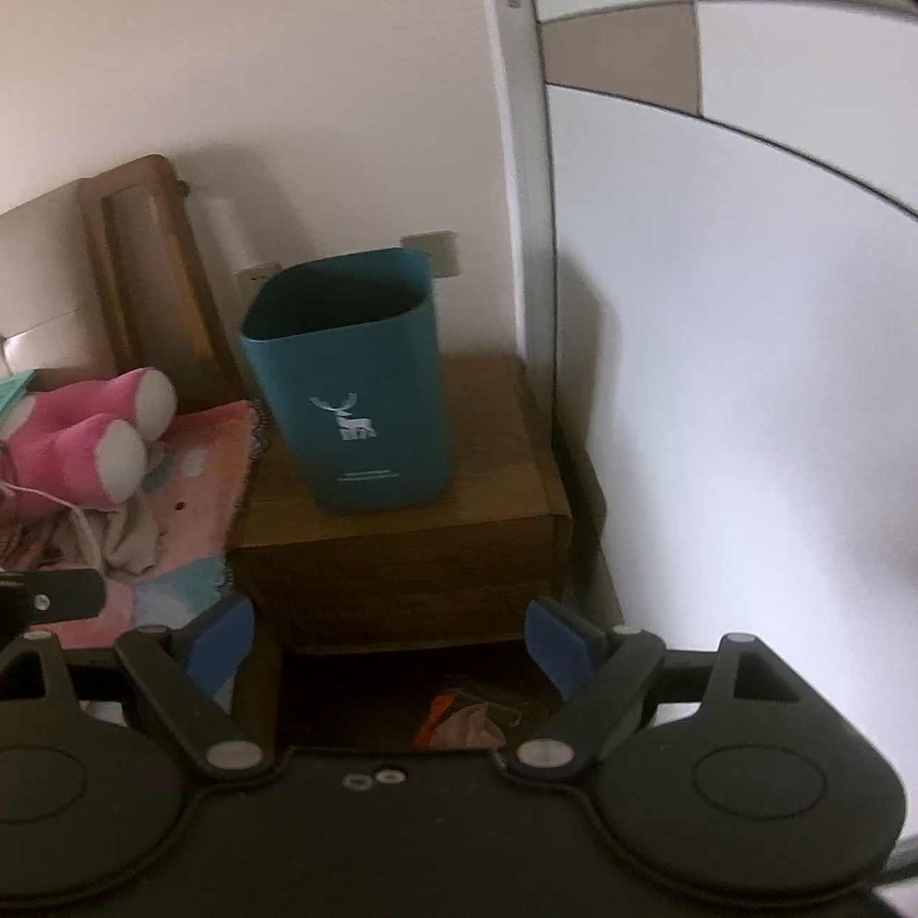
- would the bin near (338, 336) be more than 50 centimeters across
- Nope
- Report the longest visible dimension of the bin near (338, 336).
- Approx. 36 centimeters
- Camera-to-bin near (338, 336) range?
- Approx. 52 centimeters
